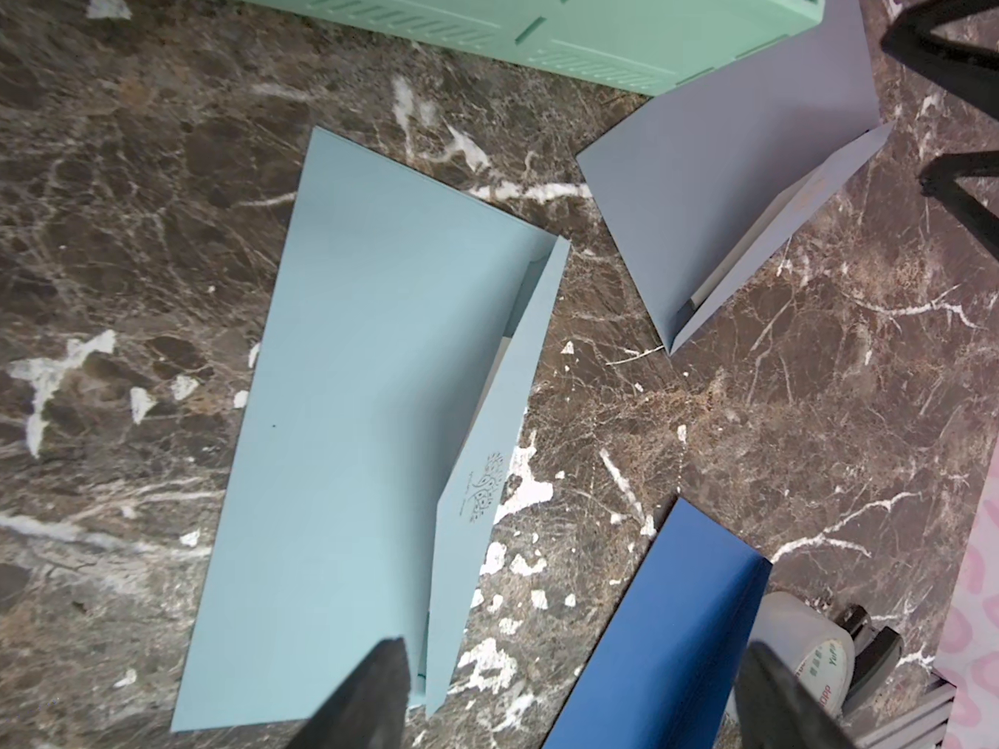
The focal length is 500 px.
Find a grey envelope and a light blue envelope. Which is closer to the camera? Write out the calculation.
Grey envelope: pixel (714, 172), depth ~ 26.8 cm
Light blue envelope: pixel (419, 282), depth ~ 20.3 cm
Depths: 20.3 < 26.8
Answer: light blue envelope
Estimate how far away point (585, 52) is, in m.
0.191
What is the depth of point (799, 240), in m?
0.314
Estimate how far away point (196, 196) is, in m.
0.163
